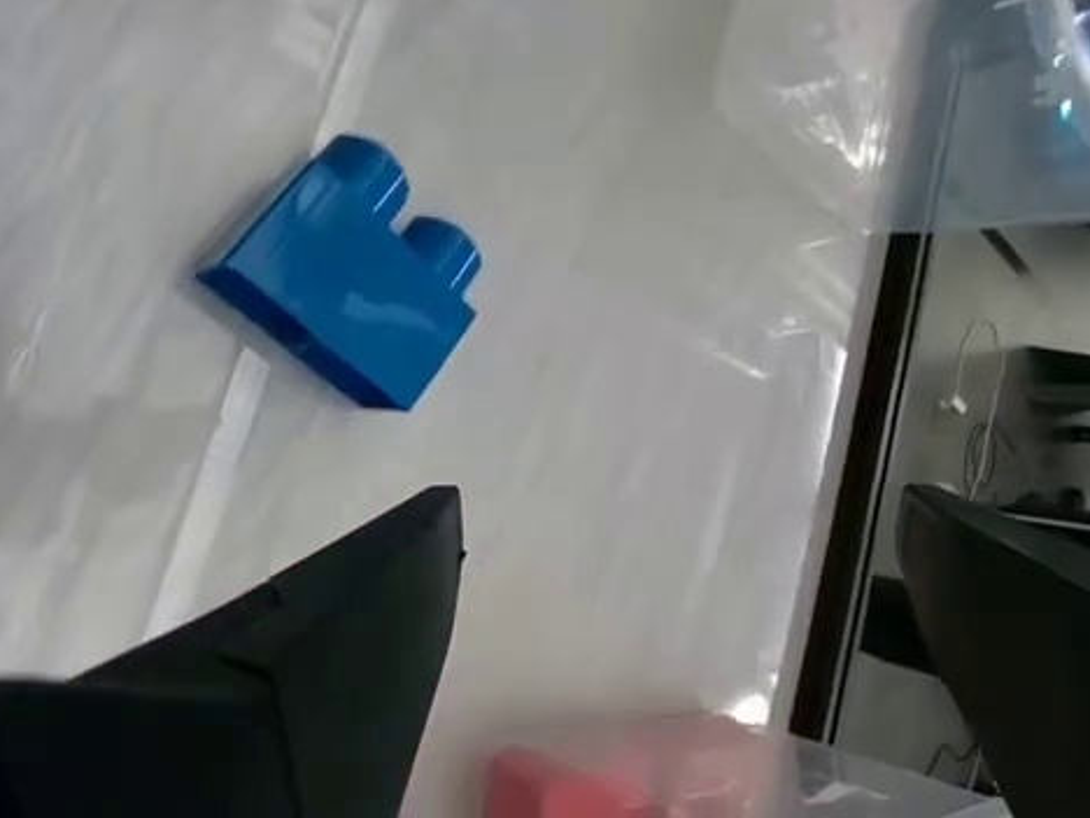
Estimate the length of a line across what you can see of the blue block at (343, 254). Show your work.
Physical span ≈ 6.3 cm
Edges: (273, 198), (455, 344)
Span in the image = √((455 − 273)² + (344 − 198)²) = 233 px
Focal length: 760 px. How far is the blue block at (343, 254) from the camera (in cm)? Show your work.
Depth = focal length × physical span ÷ span in the image = 760 × 6.3 ÷ 233 = 20.5 cm
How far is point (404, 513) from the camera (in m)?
0.094
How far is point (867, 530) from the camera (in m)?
0.420
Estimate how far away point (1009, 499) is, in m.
2.671
